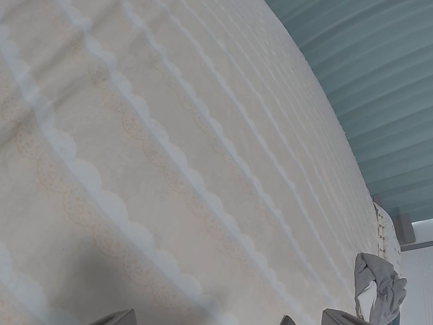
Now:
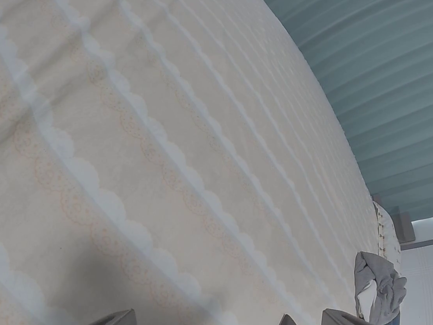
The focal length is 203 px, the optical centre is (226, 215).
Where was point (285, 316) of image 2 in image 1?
[286, 318]
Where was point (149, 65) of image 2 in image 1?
[151, 66]
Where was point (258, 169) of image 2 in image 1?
[259, 171]
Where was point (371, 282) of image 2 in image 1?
[371, 284]
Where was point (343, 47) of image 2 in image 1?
[344, 48]
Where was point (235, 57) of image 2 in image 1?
[236, 58]
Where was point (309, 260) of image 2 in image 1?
[310, 261]
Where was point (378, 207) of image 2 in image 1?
[378, 208]
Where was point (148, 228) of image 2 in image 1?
[150, 229]
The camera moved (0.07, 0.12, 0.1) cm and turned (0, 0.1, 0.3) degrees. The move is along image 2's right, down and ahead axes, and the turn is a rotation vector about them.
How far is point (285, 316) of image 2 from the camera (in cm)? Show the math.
Match in image 1: (286, 318)
Lens distortion: too large to triangulate
Depth by eye ≈ 23.9 cm
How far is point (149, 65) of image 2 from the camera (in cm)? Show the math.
Match in image 1: (151, 66)
Lens distortion: too large to triangulate
Depth by eye ≈ 17.6 cm
